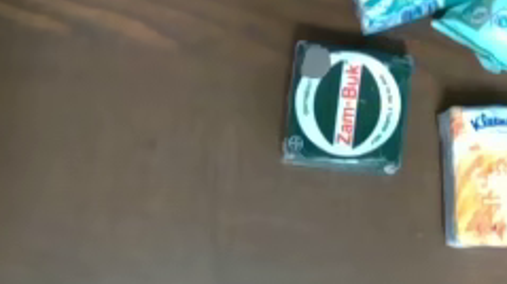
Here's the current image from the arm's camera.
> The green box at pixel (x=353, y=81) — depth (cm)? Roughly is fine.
Depth: 36 centimeters.
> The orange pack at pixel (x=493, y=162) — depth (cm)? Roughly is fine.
Depth: 36 centimeters.
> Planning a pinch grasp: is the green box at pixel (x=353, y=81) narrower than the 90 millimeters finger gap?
yes
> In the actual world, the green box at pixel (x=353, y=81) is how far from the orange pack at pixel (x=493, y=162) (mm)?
Looks like 84 millimeters.
